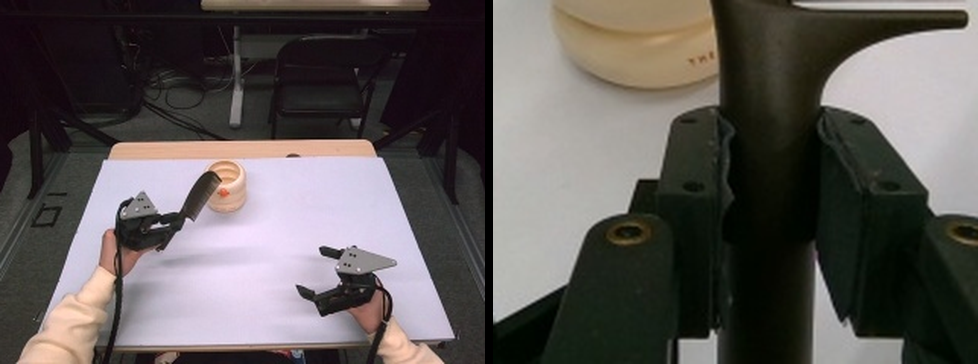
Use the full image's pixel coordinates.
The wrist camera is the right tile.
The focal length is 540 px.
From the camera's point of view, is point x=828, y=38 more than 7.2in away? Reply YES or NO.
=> NO
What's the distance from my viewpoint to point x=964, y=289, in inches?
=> 2.5in
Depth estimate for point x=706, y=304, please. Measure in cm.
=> 8.0cm
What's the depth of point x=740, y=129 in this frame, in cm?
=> 9.7cm
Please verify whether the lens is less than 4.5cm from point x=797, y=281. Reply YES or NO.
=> NO
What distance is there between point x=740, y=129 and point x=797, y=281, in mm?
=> 30mm
